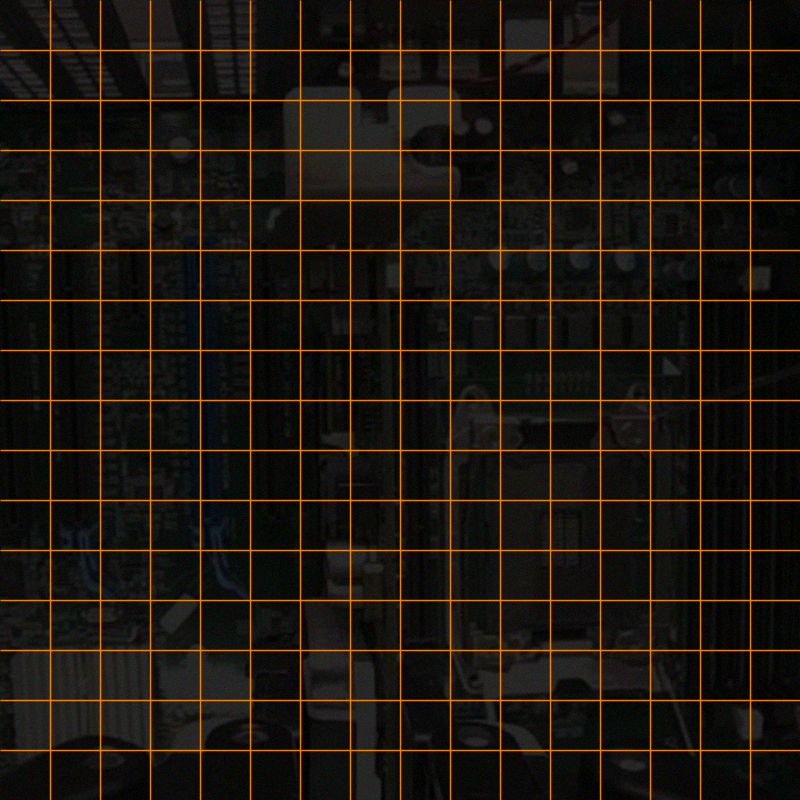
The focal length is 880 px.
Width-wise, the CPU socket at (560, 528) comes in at 7.7 cm.
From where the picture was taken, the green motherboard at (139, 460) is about 28.5 cm away.
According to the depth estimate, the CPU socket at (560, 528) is 29.0 cm from the camera.
